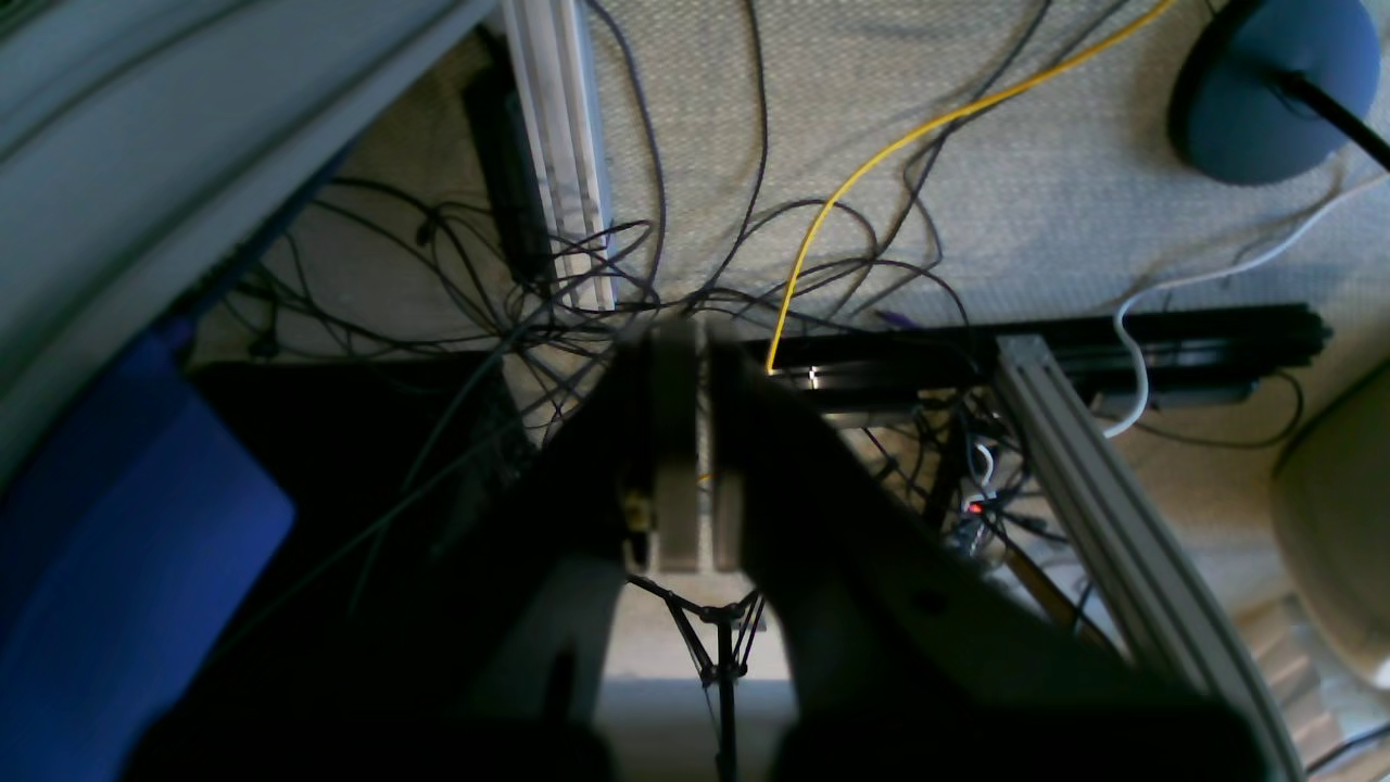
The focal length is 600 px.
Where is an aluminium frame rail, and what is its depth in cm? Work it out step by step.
Pixel: (1098, 509)
Edges: (1098, 592), (1176, 543)
Size in the image = sqrt((1176 - 1098)^2 + (592 - 543)^2) = 92 px
Physical size: about 8.4 cm
Depth = focal length * physical size / size in the image = 600 * 8.4 / 92 = 54.8 cm
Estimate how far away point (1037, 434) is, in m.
0.67
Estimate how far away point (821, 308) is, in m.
0.78
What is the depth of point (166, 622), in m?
0.11
